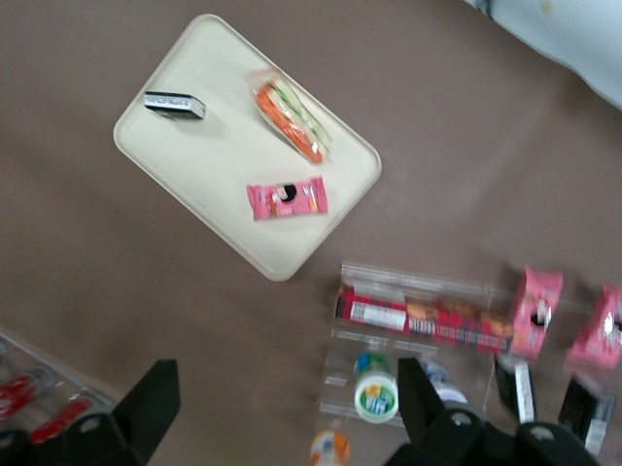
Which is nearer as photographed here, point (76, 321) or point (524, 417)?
point (524, 417)

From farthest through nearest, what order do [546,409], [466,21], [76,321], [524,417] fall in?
[76,321] > [546,409] > [466,21] > [524,417]

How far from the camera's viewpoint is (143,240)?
62.9 cm

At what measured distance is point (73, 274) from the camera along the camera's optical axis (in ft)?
2.102

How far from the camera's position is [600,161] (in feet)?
1.885

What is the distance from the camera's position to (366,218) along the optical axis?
0.604 meters

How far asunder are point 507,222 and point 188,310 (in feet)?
1.780

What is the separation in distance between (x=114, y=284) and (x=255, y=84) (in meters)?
0.412

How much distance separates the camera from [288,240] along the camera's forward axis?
24.09 inches

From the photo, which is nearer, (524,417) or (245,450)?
(524,417)

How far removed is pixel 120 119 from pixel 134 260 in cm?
23.5

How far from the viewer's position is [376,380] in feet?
1.472

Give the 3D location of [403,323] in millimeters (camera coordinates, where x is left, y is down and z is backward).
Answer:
(-118, 121, -500)

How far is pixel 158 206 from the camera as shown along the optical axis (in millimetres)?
622

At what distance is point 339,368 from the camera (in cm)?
62.2

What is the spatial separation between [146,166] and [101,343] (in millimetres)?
318

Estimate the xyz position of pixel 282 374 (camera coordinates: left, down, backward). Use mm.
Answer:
(56, 238, -631)
